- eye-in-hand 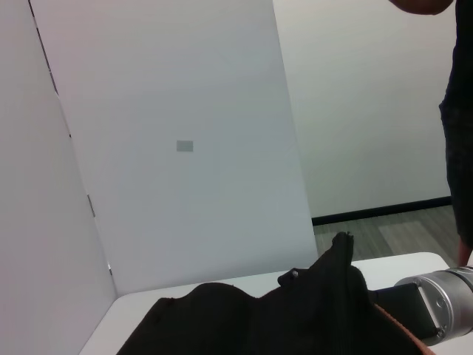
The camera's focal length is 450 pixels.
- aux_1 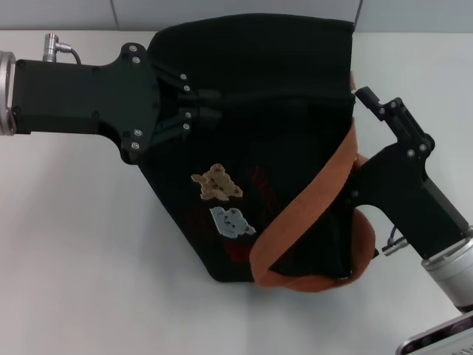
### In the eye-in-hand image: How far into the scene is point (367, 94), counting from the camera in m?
approx. 2.61 metres

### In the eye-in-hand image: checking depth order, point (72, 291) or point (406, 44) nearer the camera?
point (72, 291)

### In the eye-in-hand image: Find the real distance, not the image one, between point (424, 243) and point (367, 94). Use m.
approx. 0.91 metres

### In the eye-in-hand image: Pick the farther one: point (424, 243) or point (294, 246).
point (424, 243)

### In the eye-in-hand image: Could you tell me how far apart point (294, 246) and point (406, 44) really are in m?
approx. 2.05 metres

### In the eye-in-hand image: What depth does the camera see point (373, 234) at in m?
approx. 2.86 metres

